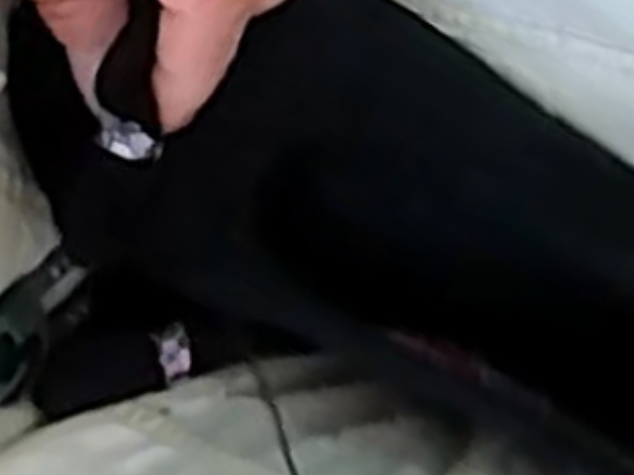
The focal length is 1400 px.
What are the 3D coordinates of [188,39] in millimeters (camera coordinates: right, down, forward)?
(-28, -44, 314)

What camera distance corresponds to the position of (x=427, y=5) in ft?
1.20

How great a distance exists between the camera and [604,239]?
1.095ft

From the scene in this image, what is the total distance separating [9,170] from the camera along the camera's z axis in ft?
1.16

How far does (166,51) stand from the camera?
0.32 m

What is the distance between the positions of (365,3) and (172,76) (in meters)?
0.06

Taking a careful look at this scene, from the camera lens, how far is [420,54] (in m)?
0.36

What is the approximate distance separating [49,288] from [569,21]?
6.01 inches

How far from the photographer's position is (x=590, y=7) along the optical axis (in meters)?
0.36

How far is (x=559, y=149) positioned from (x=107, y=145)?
0.11 m

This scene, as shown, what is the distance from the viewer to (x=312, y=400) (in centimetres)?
38.4

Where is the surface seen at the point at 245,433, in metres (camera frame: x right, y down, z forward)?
(-0.018, 0.051, 0.371)

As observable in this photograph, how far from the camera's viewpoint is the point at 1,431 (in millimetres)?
368

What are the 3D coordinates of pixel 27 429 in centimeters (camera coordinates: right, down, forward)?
(-7.4, 4.9, 36.9)

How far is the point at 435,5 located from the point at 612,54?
0.05 metres

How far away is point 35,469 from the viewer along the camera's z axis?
362 mm
